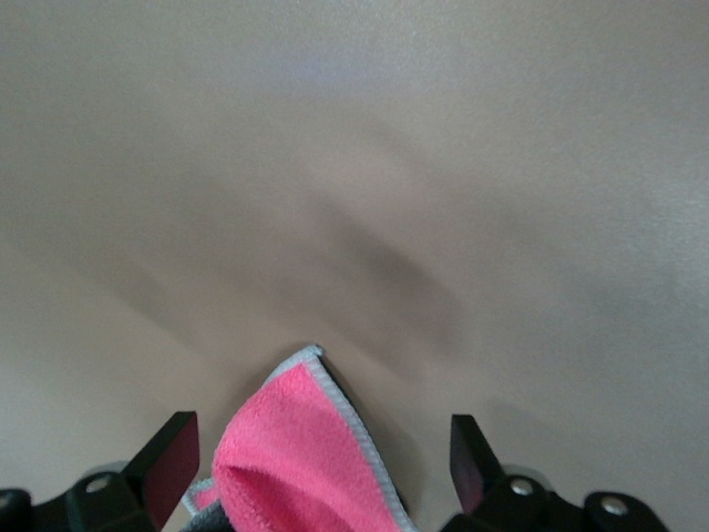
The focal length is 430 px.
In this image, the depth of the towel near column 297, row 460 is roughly 0.198 metres.
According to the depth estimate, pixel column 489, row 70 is 0.137 metres from the camera.
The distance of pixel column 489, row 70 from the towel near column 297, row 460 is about 0.179 metres.
